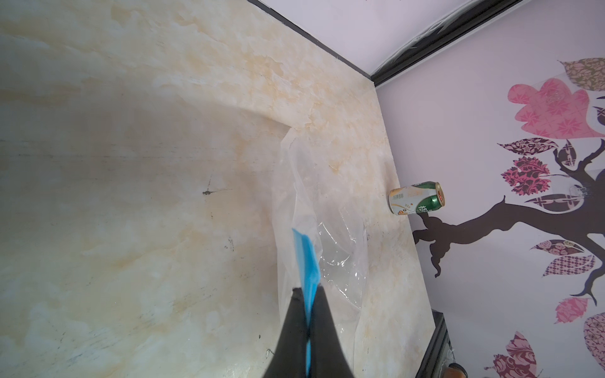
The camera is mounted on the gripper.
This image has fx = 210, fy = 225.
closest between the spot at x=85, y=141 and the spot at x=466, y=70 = the spot at x=85, y=141
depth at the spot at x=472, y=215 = 0.580 metres
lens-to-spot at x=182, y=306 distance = 0.189 metres
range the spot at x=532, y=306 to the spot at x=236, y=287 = 0.705 metres
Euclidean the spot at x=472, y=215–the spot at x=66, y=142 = 0.773 metres
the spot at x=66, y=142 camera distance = 0.161 metres
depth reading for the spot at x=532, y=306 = 0.508 metres
